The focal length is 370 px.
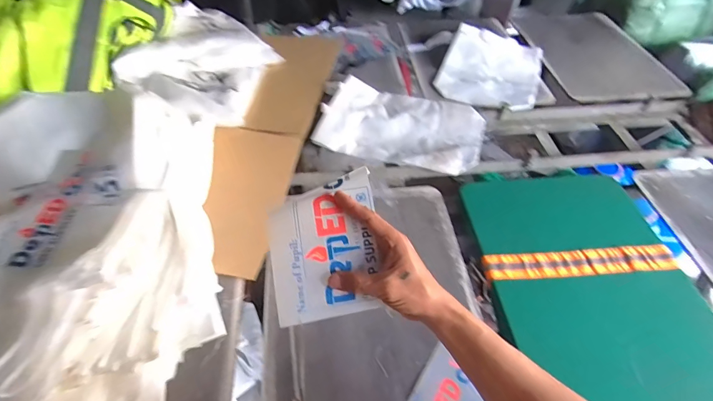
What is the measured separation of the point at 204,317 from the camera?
0.585 metres

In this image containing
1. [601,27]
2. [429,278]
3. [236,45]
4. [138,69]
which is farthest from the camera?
[601,27]

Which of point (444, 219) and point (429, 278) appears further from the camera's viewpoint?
point (444, 219)

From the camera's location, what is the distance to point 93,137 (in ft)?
2.329

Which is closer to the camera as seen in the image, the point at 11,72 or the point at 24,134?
the point at 24,134

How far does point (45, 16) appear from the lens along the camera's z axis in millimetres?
789

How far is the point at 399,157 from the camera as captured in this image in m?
0.946

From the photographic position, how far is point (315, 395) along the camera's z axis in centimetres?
59.8

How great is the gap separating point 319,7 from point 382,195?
1951 millimetres

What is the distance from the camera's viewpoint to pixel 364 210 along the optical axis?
15.84 inches

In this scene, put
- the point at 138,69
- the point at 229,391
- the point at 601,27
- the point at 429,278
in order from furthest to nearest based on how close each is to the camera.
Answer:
the point at 601,27
the point at 138,69
the point at 229,391
the point at 429,278

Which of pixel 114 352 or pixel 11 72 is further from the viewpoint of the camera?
pixel 11 72

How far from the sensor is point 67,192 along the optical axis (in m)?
0.622

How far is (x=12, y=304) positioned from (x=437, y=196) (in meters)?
0.767

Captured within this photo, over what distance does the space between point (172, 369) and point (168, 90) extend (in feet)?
2.030

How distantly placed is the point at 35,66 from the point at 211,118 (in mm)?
365

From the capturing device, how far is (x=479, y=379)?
0.384 m

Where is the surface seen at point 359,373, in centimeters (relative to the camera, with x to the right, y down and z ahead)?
(0.6, 29.3, 63.0)

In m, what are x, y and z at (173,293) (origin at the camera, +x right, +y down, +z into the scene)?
(-0.287, 0.147, 0.582)

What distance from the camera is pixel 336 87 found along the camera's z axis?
1062mm

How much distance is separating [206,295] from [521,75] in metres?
1.113

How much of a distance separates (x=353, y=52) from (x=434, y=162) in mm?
552

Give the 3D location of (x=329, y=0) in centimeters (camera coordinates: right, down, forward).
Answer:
(-16.5, -124.2, 230.0)
